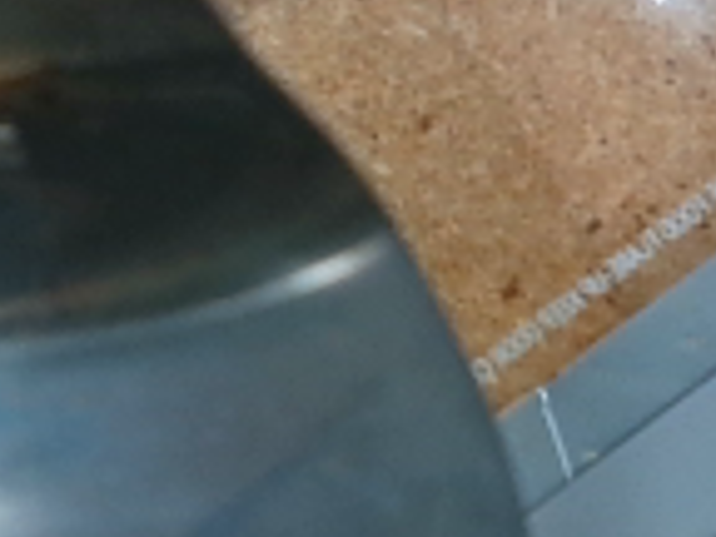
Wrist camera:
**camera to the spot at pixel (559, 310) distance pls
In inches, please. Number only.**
6

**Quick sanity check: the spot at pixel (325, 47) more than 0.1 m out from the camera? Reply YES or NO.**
YES

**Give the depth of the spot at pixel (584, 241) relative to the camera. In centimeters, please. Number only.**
23

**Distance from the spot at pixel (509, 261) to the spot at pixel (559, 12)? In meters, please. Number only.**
0.04

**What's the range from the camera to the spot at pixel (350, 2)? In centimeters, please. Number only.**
22

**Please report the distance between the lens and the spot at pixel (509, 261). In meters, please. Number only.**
0.23

